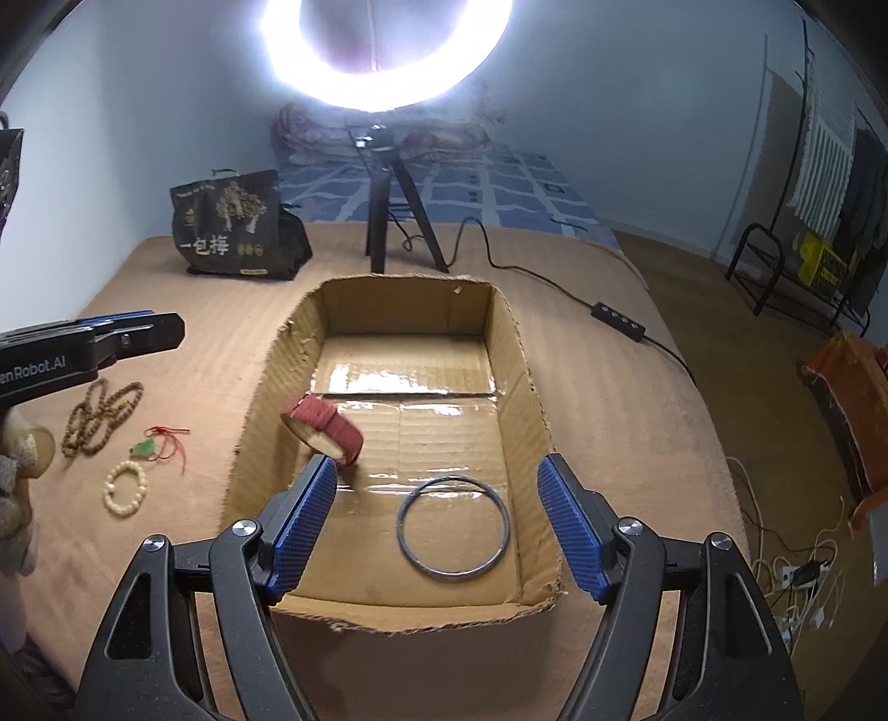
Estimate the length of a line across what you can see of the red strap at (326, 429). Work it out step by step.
Real size ≈ 5.2 cm
Opposite edges: (293, 402), (358, 455)
Size in the image = √((358 - 293)² + (455 - 402)²) = 84 px
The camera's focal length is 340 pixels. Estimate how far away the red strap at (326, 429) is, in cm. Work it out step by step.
Depth = focal length × real size / size in the image = 340 × 5.2 / 84 = 21.0 cm
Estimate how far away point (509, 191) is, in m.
0.754
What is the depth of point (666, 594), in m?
0.160
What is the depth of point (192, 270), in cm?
43.5
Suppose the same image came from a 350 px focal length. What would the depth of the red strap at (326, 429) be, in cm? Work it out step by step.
Depth = focal length × real size / size in the image = 350 × 5.2 / 84 = 21.7 cm
